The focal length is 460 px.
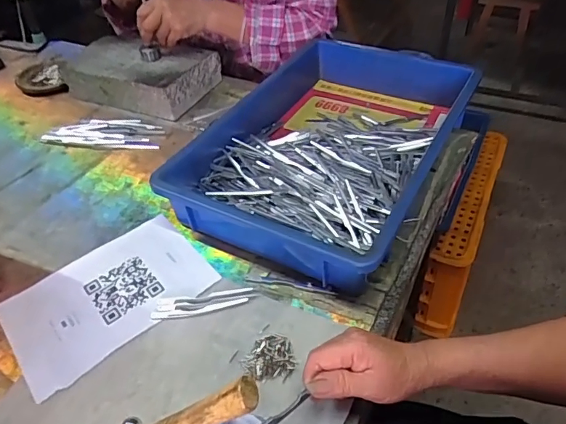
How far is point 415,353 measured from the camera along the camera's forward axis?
393 millimetres

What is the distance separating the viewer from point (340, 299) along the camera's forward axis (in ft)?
1.626

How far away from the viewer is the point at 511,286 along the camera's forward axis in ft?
3.537

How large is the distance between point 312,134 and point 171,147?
219 mm

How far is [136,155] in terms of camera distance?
2.305 feet

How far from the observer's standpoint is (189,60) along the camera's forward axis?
2.591 feet

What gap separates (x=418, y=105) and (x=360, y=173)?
210 millimetres

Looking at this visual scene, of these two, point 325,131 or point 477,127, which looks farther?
point 477,127

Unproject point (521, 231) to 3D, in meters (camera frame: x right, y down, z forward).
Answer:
(0.618, 0.052, 1.180)

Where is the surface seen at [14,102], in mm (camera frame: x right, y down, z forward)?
(-464, -191, 820)

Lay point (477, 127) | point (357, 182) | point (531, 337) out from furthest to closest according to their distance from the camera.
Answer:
point (477, 127), point (357, 182), point (531, 337)

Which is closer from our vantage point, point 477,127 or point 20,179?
point 20,179

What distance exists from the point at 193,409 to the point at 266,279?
0.644 feet

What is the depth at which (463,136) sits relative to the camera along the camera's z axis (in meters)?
0.665

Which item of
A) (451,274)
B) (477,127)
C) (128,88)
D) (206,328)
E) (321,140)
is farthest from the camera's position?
(477,127)

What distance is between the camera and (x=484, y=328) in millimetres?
1026

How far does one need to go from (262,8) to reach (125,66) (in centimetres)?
24.7

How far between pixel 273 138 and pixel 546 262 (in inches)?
31.98

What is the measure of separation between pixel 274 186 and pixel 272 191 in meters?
0.010

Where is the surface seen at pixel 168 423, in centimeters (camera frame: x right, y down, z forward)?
(-8.7, 16.2, 35.8)

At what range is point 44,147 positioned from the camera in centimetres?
72.1

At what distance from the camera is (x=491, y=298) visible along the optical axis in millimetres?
1062

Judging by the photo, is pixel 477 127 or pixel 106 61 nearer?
pixel 106 61
